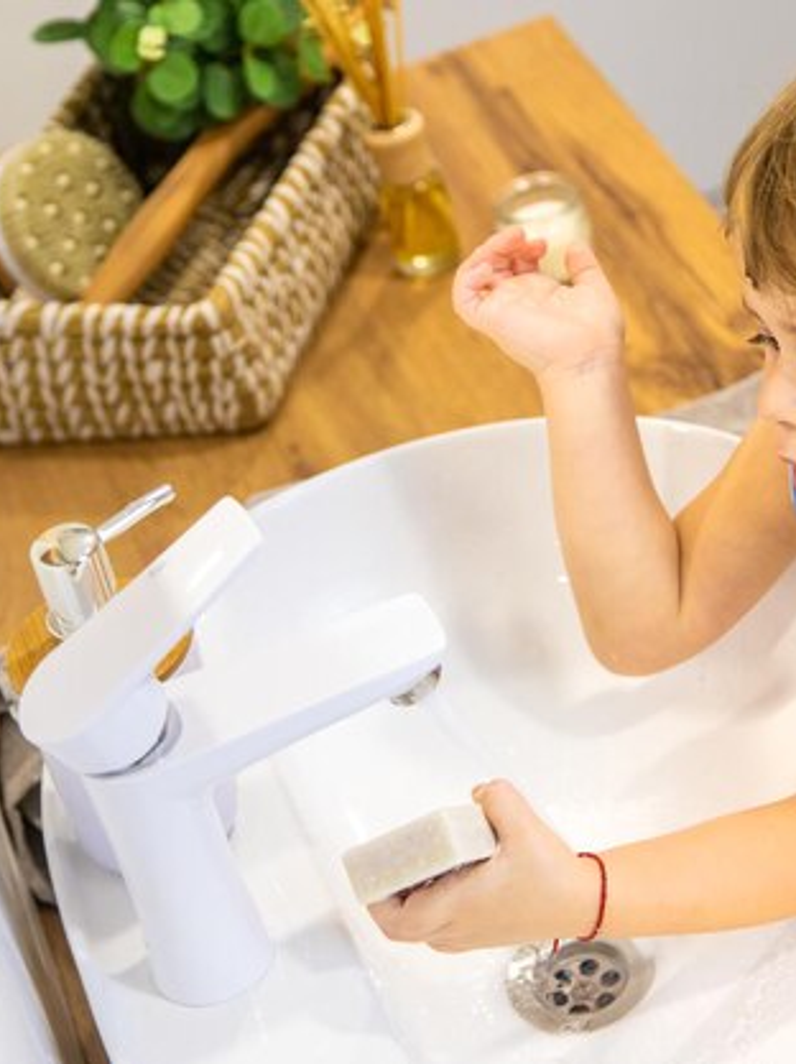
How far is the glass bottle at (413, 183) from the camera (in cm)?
136.7
